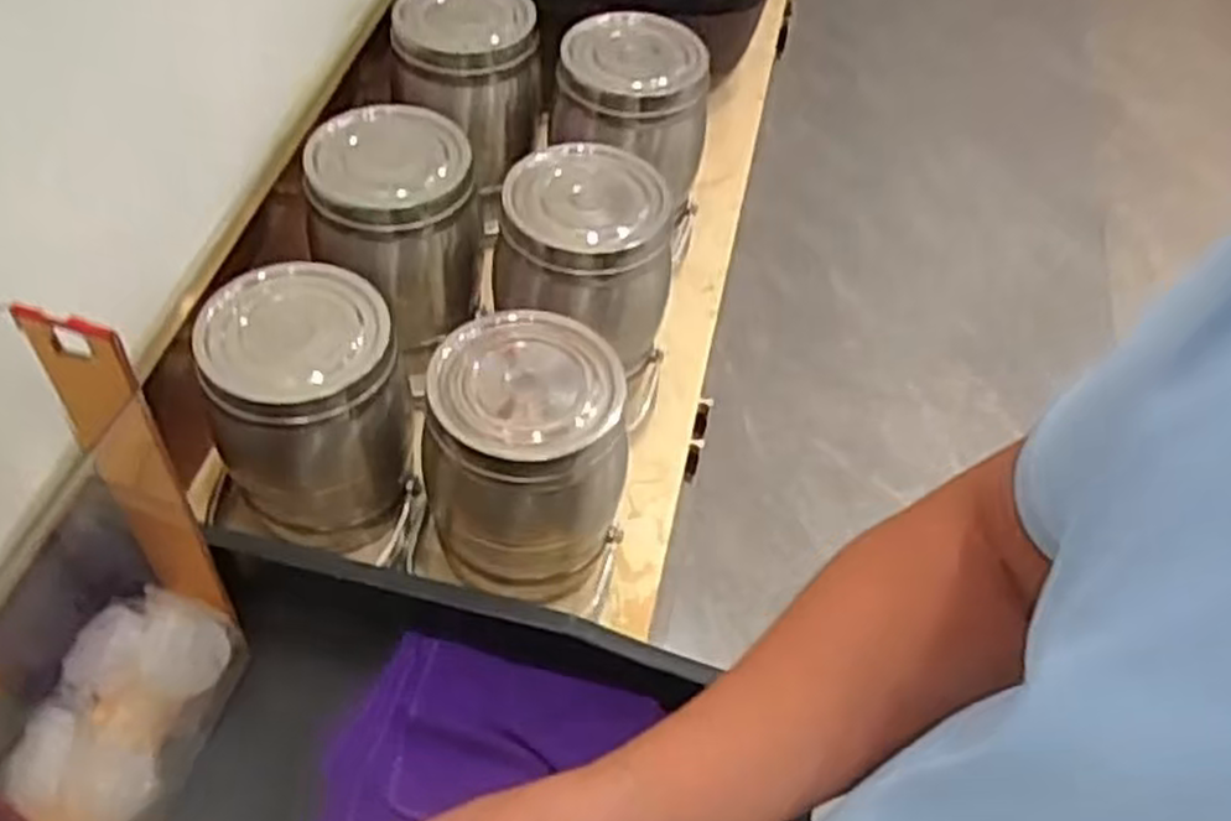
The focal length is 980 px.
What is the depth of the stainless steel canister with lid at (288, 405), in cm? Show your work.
Opposite edges: (303, 260), (303, 542)
Real size: about 20.5 cm
Size in pixels = 542 - 260 = 282 px
Distance from the camera = focal length * real size / size in pixels = 980 * 20.5 / 282 = 71.2 cm
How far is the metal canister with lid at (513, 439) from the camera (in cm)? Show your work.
Opposite edges: (529, 310), (527, 600)
Real size: about 20.6 cm
Size in pixels = sqrt((529 - 527)^2 + (600 - 310)^2) = 290 px
Distance from the camera = focal length * real size / size in pixels = 980 * 20.6 / 290 = 69.6 cm
